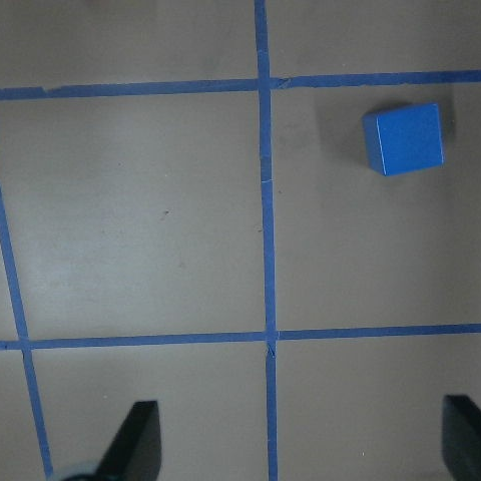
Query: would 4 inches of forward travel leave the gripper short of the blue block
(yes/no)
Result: yes
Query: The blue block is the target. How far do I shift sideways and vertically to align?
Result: right 3.8 inches / up 4.6 inches
